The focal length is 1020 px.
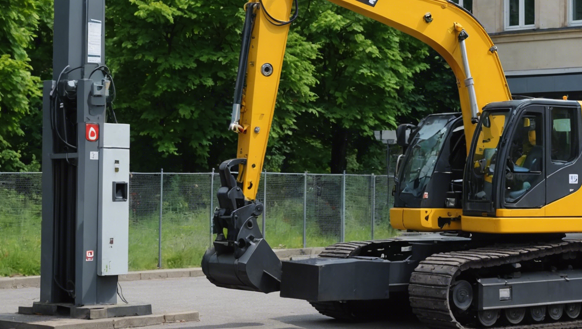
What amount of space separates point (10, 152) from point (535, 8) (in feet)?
59.3

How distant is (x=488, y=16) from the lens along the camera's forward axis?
3599 cm

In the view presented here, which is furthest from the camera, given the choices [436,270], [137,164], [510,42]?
[510,42]

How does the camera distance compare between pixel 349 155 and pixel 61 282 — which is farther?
pixel 349 155

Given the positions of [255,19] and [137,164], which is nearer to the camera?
[255,19]

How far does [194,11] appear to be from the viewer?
2790cm

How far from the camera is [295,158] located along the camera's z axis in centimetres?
3430

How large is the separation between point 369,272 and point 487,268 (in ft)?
4.70

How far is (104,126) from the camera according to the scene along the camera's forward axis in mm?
12759

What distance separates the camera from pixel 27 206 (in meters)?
20.3

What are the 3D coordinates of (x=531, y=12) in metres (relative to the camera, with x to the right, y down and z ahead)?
(8.44, -5.33, 35.19)

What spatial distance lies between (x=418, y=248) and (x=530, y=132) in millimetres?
2095

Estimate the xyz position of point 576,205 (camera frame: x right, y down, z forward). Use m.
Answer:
(3.65, 0.53, 12.82)

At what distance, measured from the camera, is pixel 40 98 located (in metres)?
26.8

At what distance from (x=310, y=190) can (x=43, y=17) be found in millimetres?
8685

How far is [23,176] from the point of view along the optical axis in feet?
66.2

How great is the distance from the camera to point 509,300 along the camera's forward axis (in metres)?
12.1

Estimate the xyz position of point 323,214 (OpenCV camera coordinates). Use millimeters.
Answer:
(861, 1305, 26481)

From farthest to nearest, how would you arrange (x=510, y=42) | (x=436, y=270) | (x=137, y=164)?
1. (x=510, y=42)
2. (x=137, y=164)
3. (x=436, y=270)

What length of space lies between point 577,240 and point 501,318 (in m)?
1.61

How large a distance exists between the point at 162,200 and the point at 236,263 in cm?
1128

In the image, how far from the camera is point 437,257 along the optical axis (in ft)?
39.5

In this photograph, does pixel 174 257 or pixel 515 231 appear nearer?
pixel 515 231
